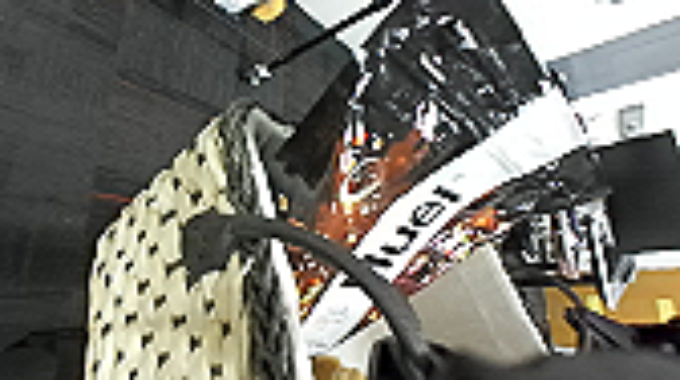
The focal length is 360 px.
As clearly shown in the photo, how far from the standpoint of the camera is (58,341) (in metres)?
0.612

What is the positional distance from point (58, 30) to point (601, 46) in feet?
7.327

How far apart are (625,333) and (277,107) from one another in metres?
1.338

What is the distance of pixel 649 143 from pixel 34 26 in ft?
8.435

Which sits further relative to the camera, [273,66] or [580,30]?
[580,30]

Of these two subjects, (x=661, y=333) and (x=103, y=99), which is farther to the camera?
(x=103, y=99)

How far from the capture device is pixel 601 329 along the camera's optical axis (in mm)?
361

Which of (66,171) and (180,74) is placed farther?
(180,74)

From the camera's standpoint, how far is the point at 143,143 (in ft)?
3.336

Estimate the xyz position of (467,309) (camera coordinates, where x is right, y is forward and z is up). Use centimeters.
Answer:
(15.0, 41.2, -12.4)

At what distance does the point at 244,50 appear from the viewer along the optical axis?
138.6cm

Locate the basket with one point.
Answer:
(172,293)

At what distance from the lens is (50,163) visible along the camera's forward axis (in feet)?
2.715

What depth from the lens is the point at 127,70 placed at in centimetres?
101.1

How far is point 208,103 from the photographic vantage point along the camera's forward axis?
47.79 inches

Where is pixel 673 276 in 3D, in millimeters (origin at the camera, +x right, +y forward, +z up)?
(3759, 3996, -855)

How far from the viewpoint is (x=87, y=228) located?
86.3 centimetres

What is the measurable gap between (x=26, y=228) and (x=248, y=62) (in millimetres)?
917
